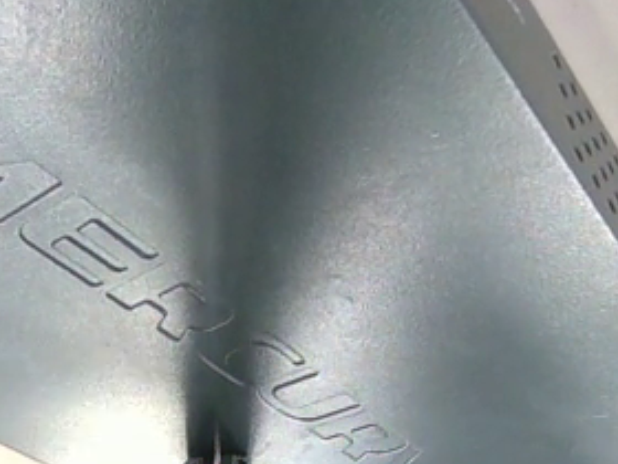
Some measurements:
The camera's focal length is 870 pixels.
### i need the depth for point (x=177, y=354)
Looks like 11.9 cm.

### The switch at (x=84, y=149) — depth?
It's 9.0 cm away.

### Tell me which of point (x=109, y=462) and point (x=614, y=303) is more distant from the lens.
Point (x=109, y=462) is more distant.

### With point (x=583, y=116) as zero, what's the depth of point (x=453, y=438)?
The gap is 2.8 cm.

